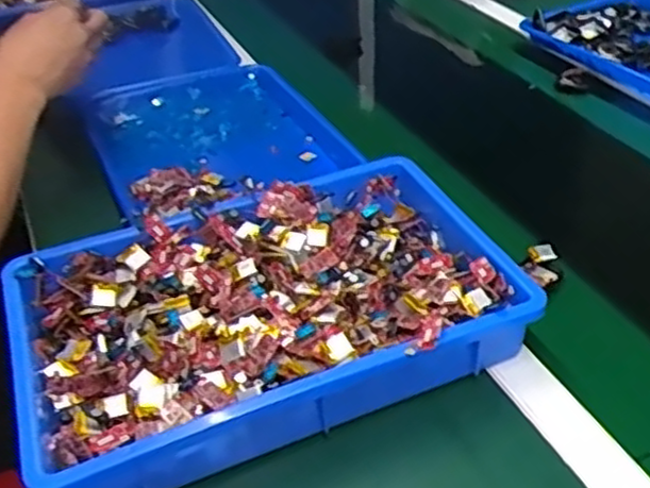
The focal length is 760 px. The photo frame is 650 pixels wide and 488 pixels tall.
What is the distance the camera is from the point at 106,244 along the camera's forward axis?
642 mm

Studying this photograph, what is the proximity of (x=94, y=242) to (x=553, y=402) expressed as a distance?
15.30 inches

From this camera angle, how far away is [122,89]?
0.94 m

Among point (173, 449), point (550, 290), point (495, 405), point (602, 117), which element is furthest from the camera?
point (602, 117)

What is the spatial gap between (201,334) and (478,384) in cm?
21.1

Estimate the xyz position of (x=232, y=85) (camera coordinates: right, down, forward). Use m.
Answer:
(-0.117, -0.202, 0.969)

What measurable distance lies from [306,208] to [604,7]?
66.1 cm

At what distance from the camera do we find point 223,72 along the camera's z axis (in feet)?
3.21

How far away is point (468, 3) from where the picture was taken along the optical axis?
3.793ft

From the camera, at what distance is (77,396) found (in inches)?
21.55

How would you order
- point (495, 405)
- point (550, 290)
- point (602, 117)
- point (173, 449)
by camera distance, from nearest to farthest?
point (173, 449) → point (495, 405) → point (550, 290) → point (602, 117)

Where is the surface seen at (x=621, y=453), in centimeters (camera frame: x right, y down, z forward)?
(20.6, 14.5, 51.7)

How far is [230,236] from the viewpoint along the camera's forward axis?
65.6cm

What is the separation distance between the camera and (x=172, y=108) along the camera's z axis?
0.96 m

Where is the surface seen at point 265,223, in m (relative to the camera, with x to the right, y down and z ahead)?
(-0.050, -0.017, 0.646)

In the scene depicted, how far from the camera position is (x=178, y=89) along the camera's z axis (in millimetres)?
966

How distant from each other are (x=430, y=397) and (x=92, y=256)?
0.990 ft

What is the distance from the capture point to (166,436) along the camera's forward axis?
474 mm

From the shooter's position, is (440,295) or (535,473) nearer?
(535,473)

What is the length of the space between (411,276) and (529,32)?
559 millimetres

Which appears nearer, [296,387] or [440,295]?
[296,387]

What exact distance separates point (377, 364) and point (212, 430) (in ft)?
0.38

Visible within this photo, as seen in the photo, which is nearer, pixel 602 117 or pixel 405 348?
pixel 405 348
